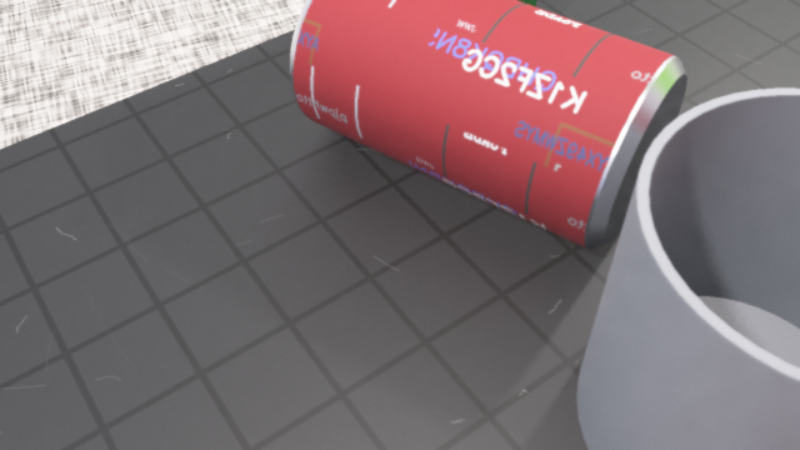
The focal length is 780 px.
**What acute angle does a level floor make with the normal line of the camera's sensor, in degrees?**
49

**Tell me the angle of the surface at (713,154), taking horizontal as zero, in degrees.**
89

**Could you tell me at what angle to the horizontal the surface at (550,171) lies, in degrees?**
72

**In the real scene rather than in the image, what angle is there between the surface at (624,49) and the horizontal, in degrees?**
13

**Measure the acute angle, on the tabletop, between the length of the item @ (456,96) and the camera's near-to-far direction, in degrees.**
55

